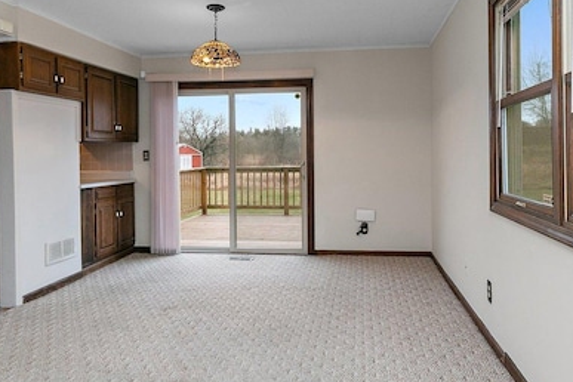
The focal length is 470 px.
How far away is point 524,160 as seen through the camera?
244cm

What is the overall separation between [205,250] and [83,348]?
9.38 ft

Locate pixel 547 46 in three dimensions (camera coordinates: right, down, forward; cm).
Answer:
(121, -67, 207)

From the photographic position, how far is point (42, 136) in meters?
4.29

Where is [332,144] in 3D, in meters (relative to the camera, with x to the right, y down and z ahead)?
(0.55, -0.57, 5.59)

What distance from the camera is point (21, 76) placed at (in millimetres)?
3931

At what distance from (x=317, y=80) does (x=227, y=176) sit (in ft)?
5.36

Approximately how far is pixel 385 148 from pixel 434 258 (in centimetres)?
134

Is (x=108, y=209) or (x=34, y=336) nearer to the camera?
(x=34, y=336)

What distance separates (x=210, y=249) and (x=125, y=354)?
2977 mm

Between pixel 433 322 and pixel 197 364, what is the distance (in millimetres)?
1661

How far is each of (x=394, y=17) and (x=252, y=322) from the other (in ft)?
9.56

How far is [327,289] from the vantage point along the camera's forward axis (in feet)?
14.2

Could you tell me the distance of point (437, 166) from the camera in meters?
4.97

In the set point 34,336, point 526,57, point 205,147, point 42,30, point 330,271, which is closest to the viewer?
point 526,57

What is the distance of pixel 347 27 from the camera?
4.57 m

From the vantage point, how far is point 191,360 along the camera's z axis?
2.94 metres

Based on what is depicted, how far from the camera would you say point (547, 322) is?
6.83ft

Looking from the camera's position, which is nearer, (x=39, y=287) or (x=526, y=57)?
(x=526, y=57)

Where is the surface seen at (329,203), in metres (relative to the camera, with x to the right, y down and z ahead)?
(0.52, 0.14, 5.66)

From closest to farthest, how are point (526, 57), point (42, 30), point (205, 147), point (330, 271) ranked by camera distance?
point (526, 57)
point (42, 30)
point (330, 271)
point (205, 147)

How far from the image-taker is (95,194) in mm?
5216

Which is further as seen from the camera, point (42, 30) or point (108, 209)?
point (108, 209)
